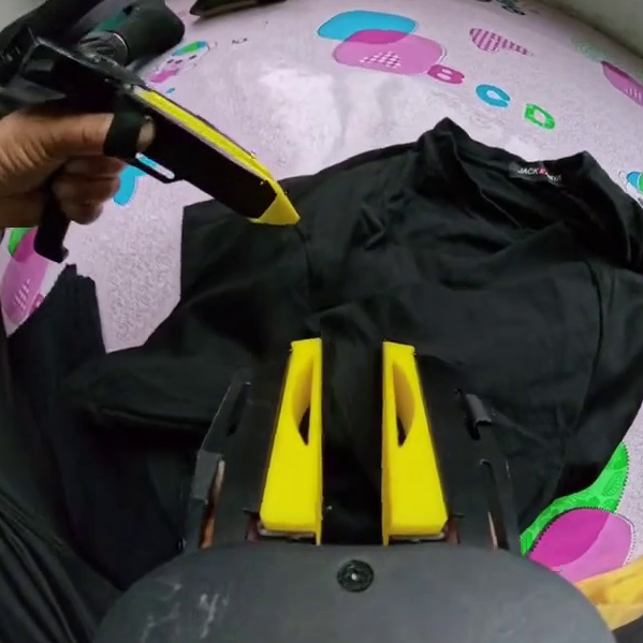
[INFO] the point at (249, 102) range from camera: 31 centimetres.
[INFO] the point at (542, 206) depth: 22 centimetres.
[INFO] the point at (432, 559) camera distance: 4 centimetres.
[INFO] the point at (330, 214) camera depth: 22 centimetres.
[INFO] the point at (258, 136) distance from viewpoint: 29 centimetres.
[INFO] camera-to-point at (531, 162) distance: 23 centimetres.
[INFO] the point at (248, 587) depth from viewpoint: 4 centimetres.
